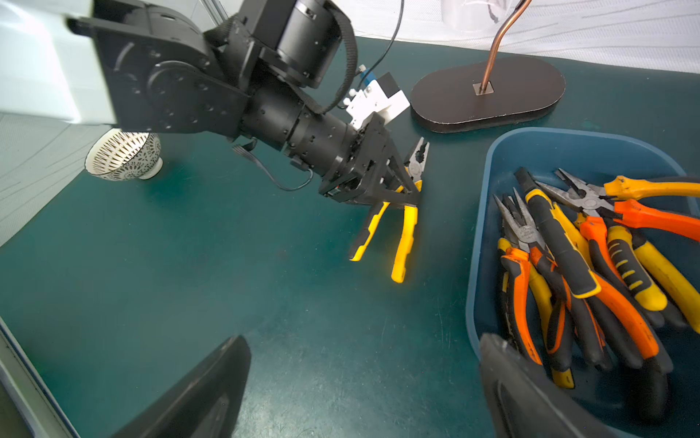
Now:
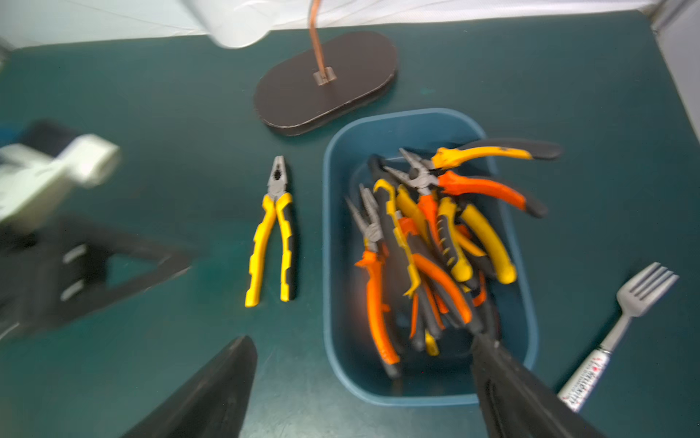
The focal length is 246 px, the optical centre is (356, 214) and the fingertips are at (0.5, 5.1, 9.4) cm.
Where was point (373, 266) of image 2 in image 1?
[524, 264]
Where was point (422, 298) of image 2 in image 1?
[580, 314]
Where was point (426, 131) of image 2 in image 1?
[596, 158]
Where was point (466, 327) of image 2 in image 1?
[646, 364]
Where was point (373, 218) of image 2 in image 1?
[528, 221]
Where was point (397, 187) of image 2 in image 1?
[552, 202]
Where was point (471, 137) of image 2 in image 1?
[662, 173]
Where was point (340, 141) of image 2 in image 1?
[505, 142]
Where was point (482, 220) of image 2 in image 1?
[666, 262]
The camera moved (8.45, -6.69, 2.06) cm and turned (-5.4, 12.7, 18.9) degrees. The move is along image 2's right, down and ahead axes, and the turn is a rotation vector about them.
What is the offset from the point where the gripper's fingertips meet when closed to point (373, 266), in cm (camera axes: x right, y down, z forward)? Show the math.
In image 1: (524, 264)
Lens distortion: small
Corrected for the turn = (524, 264) rotated by (5.4, -12.7, -18.9) degrees = (456, 194)
Parallax in x = 456 - 373 = 83 px
Pixels from centre = 456 - 356 = 100 px
Depth = (focal length * move right - pixels from centre * move ahead) / parallax = (246 * 8.45 - 100 * 2.06) / 83 = (2078.7 - 206) / 83 = 1872.7 / 83 = 22.6 cm
Right of the camera: about 1.6 cm
Down from the camera: about 4.5 cm
Offset = (right, down, depth) - fingertips = (1.6, 4.5, 22.6) - (0.5, 5.1, 9.4) = (1.1, -0.6, 13.2) cm
Between the fingers? no
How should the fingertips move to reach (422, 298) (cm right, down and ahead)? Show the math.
In image 1: (580, 314)
Lens distortion: small
Corrected for the turn = (580, 314) rotated by (5.4, -12.7, -18.9) degrees = (506, 219)
Parallax in x = 506 - 422 = 84 px
Pixels from centre = 506 - 356 = 150 px
Depth = (focal length * move right - pixels from centre * move ahead) / parallax = (246 * 8.45 - 150 * 2.06) / 84 = (2078.7 - 309) / 84 = 1769.7 / 84 = 21.1 cm
Right of the camera: about 5.6 cm
Down from the camera: about 6.7 cm
Offset = (right, down, depth) - fingertips = (5.6, 6.7, 21.1) - (0.5, 5.1, 9.4) = (5.1, 1.6, 11.7) cm
Between the fingers? no
